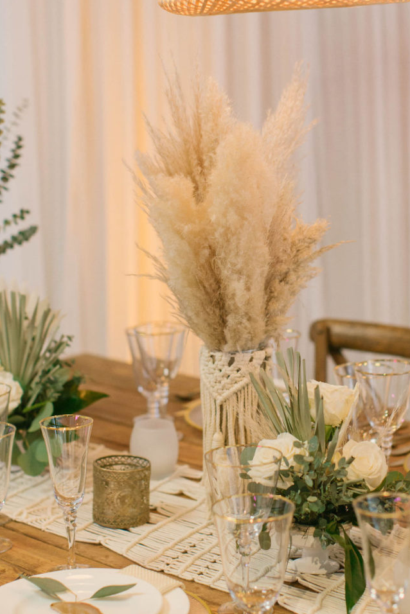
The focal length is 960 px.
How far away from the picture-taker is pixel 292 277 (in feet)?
4.24

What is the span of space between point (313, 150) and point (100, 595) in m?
2.23

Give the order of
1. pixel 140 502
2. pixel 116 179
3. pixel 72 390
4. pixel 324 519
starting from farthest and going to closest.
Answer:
pixel 116 179, pixel 72 390, pixel 140 502, pixel 324 519

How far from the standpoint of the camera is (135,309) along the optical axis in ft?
11.7

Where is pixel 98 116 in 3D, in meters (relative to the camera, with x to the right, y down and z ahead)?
(-0.39, -0.70, 3.48)

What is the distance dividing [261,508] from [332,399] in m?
0.26

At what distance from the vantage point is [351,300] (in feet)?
10.2

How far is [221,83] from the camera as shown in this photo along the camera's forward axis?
321 cm

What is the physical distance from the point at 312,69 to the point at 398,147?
0.40 metres

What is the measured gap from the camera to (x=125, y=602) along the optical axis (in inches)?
42.0

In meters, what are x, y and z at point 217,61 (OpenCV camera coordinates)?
(0.04, -0.83, 3.20)

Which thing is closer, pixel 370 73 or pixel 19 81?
pixel 370 73

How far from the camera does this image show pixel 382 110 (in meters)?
2.89

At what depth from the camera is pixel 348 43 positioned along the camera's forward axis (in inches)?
116

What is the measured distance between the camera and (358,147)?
2.98 metres

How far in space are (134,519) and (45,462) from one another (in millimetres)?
243

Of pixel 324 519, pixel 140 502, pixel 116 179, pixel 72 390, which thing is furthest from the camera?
pixel 116 179

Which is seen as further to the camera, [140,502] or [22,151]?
[22,151]

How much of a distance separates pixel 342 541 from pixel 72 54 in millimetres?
2655

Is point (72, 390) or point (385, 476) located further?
point (72, 390)

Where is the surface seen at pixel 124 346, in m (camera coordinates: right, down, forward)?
(-0.29, 0.14, 3.52)

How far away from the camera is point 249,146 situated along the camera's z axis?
118 cm

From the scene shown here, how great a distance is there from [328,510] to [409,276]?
1.89 metres
